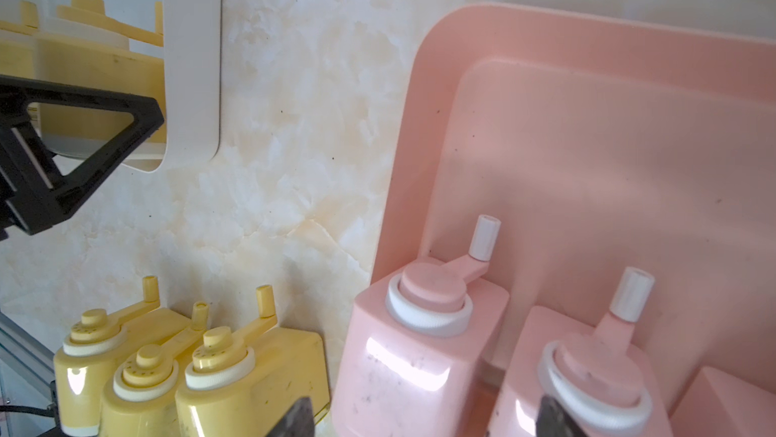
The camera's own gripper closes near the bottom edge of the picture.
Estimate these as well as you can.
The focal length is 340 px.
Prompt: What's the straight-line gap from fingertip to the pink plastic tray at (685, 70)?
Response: My estimate: 0.149 metres.

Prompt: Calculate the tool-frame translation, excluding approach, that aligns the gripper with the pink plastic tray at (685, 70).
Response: Move 0.098 metres right and 0.081 metres up.

